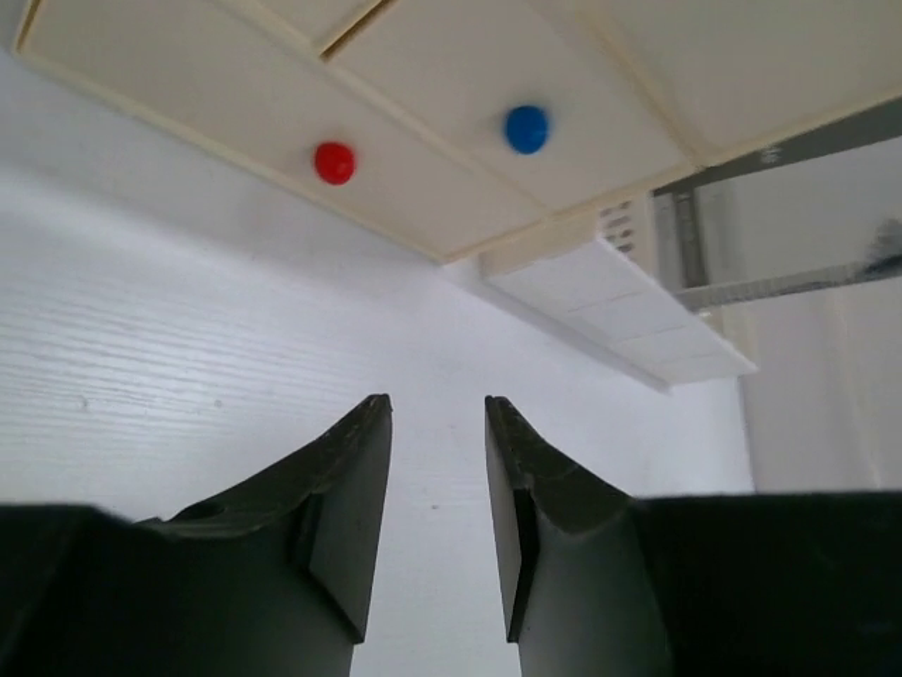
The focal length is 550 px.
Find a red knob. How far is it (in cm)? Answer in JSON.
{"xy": [333, 158], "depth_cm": 24.4}
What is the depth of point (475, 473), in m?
0.338
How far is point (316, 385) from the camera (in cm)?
26.5
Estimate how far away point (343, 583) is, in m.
0.095
